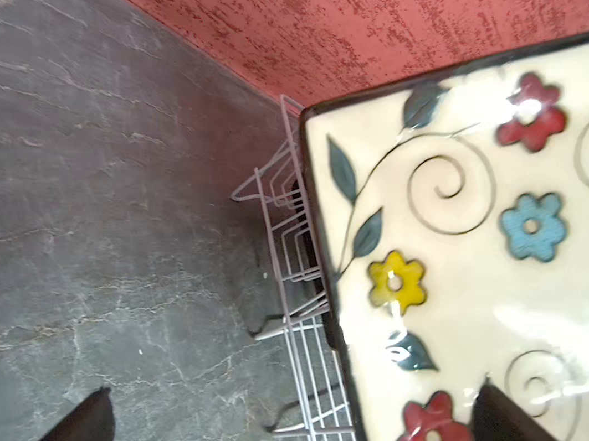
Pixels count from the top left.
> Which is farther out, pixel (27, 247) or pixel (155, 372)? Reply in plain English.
My answer is pixel (155, 372).
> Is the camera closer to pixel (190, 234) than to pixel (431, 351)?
no
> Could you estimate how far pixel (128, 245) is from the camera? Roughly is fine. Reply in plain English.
Somewhere near 12 in.
